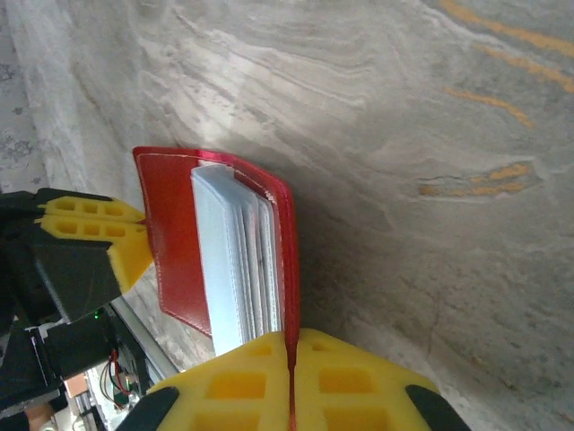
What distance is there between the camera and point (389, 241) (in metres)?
0.093

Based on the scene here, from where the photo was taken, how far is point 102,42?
8.71 inches

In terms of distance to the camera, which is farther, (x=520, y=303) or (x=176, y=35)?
(x=176, y=35)

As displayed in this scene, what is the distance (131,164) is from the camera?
236mm

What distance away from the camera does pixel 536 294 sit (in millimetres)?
69

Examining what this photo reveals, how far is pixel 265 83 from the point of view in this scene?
0.114 meters

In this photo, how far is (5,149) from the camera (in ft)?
1.828

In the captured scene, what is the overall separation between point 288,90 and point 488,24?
0.186ft

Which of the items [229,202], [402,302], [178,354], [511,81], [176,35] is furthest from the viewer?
[178,354]

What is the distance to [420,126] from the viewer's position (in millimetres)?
79

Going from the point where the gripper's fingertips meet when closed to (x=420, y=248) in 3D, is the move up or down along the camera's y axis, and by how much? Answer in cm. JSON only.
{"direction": "up", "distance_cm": 2.7}

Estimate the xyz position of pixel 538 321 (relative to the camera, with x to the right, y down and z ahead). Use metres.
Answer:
(0.051, 0.021, 0.070)

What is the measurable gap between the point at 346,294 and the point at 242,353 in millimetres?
43

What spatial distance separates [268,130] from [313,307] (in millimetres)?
64

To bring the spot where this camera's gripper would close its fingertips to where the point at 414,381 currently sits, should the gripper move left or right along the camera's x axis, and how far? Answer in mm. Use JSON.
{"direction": "right", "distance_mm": 22}

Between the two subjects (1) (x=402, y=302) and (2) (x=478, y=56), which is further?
(1) (x=402, y=302)

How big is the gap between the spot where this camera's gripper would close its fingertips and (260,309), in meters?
0.033

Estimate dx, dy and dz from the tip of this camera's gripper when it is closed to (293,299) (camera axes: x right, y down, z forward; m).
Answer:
(0.000, -0.013, 0.000)

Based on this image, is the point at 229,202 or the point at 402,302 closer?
the point at 402,302

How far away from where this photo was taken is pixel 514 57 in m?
0.062

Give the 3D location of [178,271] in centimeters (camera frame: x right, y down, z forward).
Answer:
(-6.2, 3.1, 19.5)

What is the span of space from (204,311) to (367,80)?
146 millimetres

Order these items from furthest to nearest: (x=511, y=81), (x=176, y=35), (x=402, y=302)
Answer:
(x=176, y=35) → (x=402, y=302) → (x=511, y=81)

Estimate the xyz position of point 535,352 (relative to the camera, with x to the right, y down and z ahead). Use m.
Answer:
(0.051, 0.028, 0.072)

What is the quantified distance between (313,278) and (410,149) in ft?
0.187

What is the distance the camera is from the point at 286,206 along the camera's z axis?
0.104 meters

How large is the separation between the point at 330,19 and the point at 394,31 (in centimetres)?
2.0
